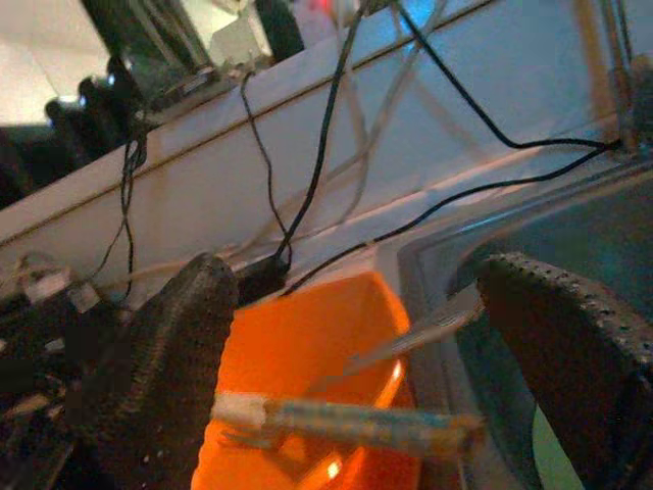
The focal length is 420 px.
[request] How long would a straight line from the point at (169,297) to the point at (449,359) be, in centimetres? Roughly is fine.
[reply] The distance is about 22 cm.
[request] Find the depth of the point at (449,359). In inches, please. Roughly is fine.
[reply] Roughly 10 in.
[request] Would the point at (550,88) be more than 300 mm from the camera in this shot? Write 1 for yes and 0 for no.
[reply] 1
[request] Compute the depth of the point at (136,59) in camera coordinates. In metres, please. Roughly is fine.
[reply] Roughly 0.55 m.
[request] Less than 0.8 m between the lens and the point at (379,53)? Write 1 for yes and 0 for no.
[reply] 1
